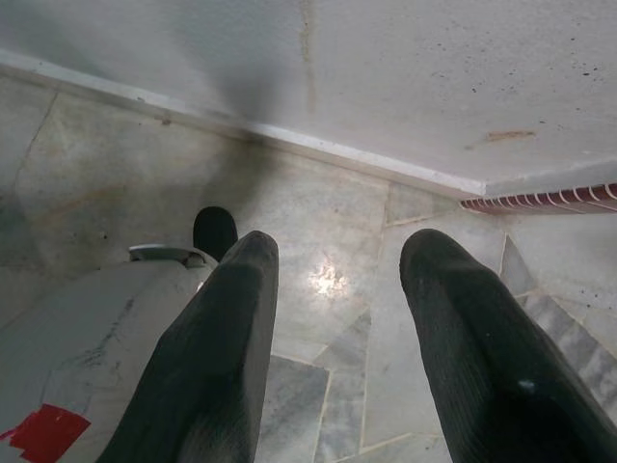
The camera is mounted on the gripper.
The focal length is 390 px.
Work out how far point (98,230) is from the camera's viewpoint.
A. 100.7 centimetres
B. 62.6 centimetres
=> B. 62.6 centimetres
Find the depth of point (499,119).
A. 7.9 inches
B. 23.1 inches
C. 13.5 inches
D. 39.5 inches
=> C. 13.5 inches
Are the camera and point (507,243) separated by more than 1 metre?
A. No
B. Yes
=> A. No
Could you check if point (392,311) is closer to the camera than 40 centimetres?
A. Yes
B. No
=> B. No
